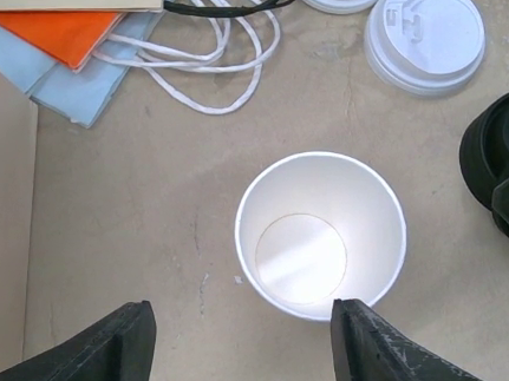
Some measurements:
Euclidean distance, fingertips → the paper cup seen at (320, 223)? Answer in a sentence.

Distance from the claw tips to the paper cup seen at (320, 223) is estimated at 208mm.

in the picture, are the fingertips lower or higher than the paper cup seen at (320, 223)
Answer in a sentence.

The fingertips are lower in the picture.

